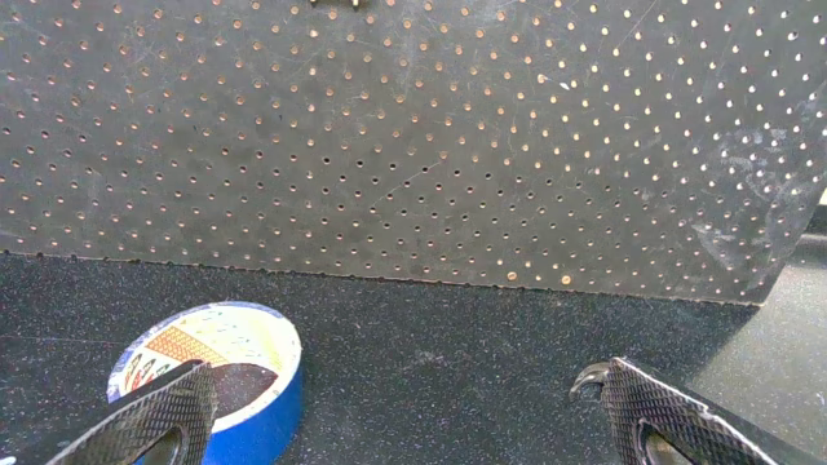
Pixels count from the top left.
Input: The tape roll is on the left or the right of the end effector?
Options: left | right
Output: left
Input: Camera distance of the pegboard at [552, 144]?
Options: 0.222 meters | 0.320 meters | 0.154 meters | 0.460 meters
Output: 0.320 meters
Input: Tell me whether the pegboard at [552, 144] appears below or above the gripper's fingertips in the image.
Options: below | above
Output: above
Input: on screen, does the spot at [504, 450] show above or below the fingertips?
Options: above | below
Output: below
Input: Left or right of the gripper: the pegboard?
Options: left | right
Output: right
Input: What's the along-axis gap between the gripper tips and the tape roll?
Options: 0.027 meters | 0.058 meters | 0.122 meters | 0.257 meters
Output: 0.122 meters
